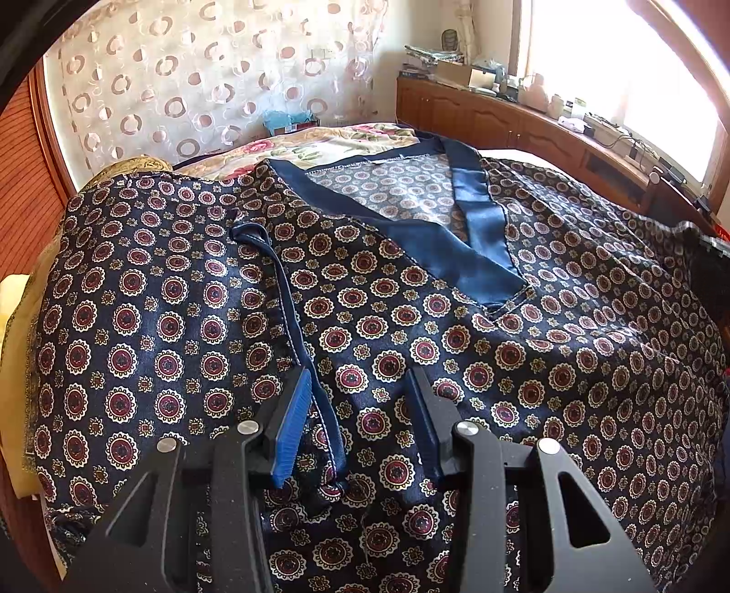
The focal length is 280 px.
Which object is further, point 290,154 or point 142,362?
point 290,154

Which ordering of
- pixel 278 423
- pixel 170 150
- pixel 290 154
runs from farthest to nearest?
pixel 170 150, pixel 290 154, pixel 278 423

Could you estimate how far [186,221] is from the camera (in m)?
0.16

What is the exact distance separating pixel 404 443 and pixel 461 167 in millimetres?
282

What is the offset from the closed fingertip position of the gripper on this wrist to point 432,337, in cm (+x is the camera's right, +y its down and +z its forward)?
(3.7, -2.0, 0.7)

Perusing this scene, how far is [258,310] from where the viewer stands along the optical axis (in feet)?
0.47

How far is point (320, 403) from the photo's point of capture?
0.368ft

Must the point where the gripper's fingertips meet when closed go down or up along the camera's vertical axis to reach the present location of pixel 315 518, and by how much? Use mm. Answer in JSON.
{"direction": "down", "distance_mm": 45}

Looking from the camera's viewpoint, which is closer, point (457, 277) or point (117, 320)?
point (117, 320)

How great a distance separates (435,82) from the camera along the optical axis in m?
1.32

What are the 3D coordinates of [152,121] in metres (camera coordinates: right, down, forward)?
(-1.244, -1.119, 1.078)

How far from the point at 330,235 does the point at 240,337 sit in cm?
8.5

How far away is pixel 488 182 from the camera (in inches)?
9.68

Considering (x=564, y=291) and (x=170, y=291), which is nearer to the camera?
(x=170, y=291)

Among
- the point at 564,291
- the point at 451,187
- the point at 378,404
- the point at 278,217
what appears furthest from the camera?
the point at 451,187

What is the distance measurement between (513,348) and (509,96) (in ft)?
5.94

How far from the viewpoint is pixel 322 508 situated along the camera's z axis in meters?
0.09

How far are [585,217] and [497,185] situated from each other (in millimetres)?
111

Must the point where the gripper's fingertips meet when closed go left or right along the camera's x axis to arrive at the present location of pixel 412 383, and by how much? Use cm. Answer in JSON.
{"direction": "right", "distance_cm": 2.0}

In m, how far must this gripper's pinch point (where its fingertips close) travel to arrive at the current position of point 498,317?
0.08

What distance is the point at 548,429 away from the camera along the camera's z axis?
10.1 centimetres

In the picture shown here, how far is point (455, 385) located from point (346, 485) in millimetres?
65

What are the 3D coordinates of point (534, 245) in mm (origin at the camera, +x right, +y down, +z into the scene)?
(138, -48, 186)

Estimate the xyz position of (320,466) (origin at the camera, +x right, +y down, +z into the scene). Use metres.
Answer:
(-0.014, 0.060, 0.093)

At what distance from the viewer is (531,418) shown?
105 mm

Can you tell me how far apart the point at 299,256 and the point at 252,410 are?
3.81 inches

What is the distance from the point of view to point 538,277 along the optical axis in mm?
163
